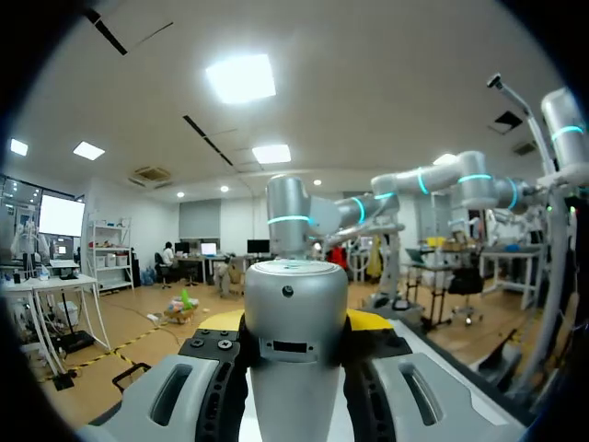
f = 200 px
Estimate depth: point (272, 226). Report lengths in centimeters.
Looks like 45.4 cm.
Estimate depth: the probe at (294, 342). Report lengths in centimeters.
Looks like 7.2 cm.
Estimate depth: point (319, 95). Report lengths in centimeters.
Looks like 181.6 cm.
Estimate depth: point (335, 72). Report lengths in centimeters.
Looks like 144.2 cm.
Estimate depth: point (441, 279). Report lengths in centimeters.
Looks like 175.9 cm.
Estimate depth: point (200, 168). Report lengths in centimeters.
Looks like 343.5 cm.
